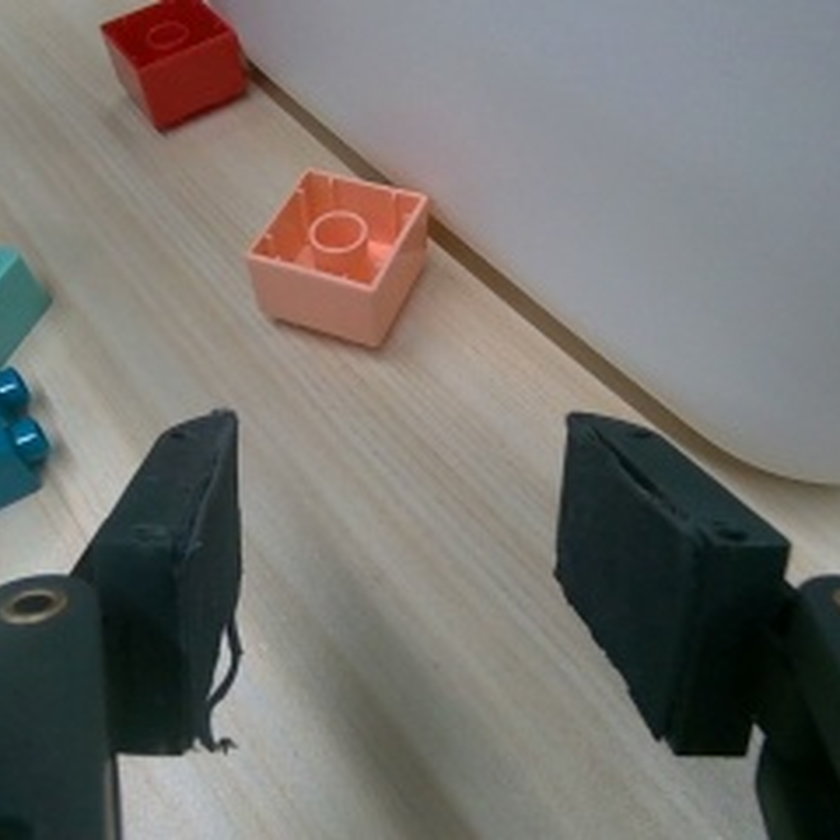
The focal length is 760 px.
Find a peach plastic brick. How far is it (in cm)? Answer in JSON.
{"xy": [337, 253], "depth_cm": 16.8}
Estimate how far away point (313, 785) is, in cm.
13.0
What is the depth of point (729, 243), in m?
0.12
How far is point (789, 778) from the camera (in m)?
0.06
